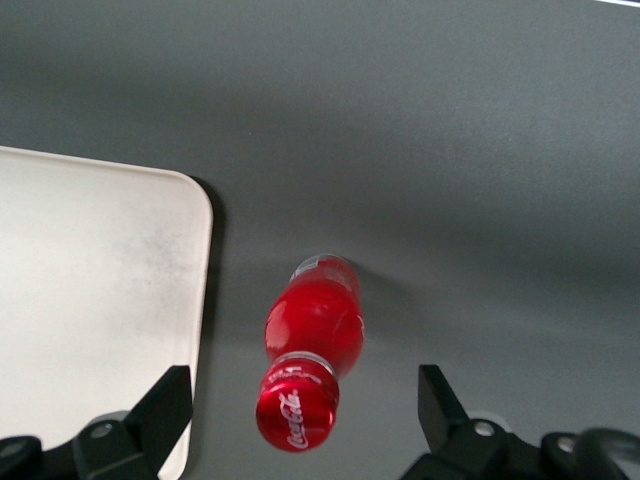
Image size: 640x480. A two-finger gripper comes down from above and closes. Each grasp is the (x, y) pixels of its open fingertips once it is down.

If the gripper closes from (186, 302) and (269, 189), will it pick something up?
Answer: No

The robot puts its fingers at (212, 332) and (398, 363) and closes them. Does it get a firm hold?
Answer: Yes

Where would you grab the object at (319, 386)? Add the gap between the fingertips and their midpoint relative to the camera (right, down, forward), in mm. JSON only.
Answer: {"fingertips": [[240, 362], [363, 383]], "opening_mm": 50, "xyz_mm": [-9, 53, 154]}

